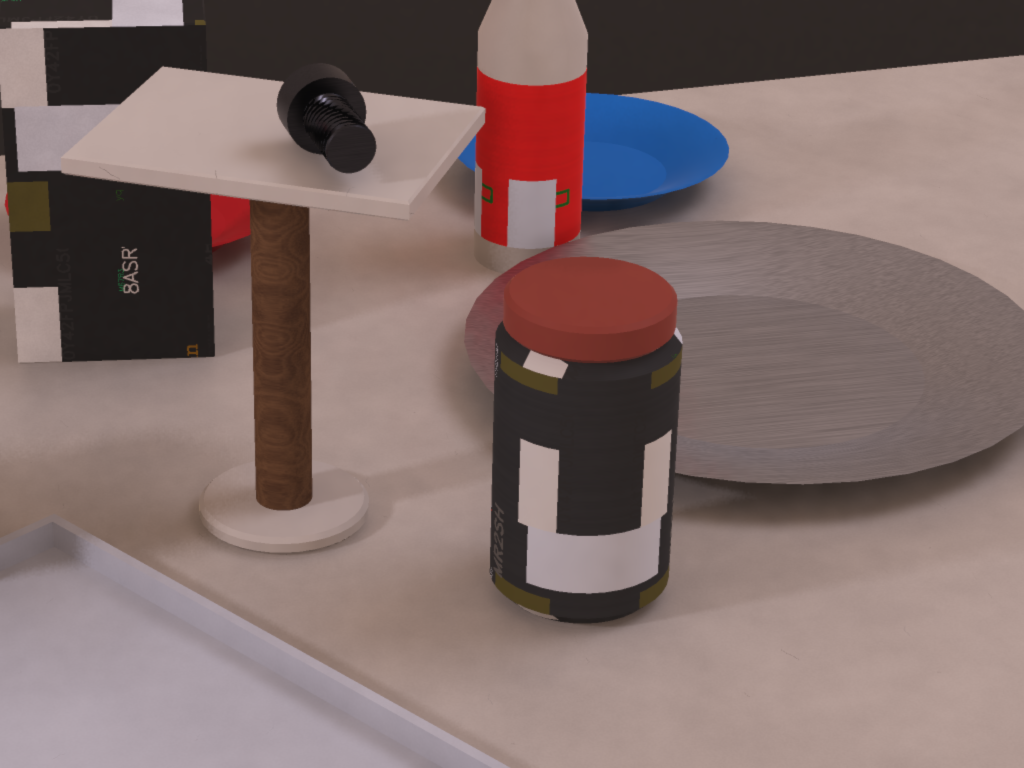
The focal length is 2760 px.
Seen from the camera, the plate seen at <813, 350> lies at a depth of 128.4 centimeters.
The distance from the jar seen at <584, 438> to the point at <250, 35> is 263.8 centimeters.
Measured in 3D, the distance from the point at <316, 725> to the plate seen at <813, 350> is 37.8 centimeters.
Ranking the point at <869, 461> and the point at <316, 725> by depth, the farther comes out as the point at <869, 461>.
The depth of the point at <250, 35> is 360.0 centimeters.
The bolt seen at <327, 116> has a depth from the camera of 102.0 centimeters.
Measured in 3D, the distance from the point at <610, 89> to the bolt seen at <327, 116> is 246.1 centimeters.
